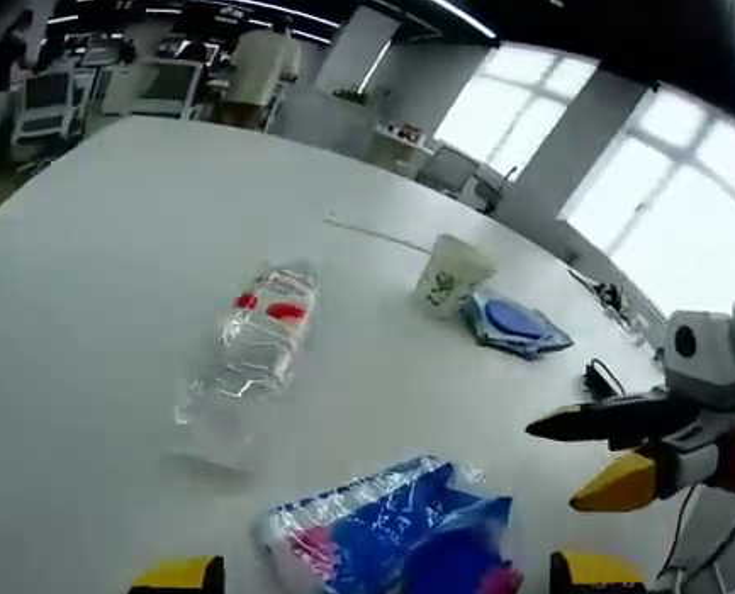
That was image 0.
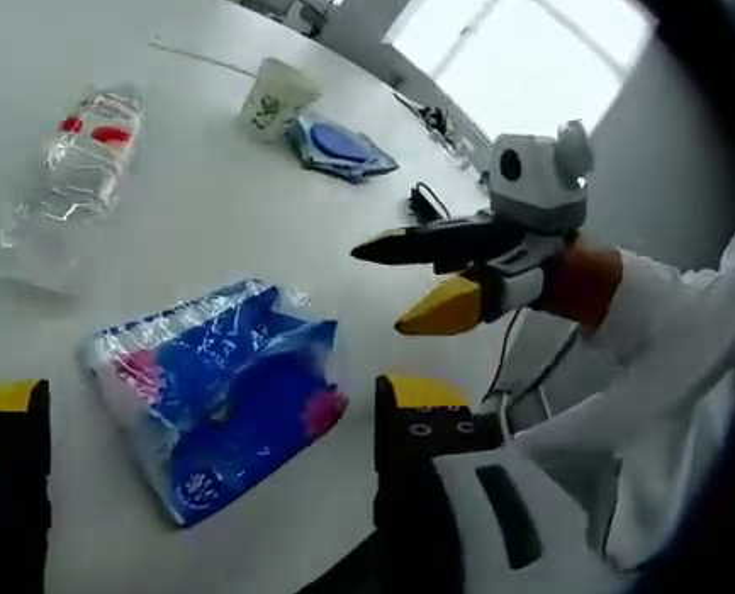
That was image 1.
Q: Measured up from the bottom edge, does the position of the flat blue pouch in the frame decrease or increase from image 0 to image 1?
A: increase
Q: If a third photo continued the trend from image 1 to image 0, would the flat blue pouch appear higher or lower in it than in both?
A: lower
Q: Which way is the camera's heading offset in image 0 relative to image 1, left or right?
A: left
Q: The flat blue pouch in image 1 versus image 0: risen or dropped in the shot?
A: risen
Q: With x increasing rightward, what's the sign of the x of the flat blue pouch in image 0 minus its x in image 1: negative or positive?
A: positive
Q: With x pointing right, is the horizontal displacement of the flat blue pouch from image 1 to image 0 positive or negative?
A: positive
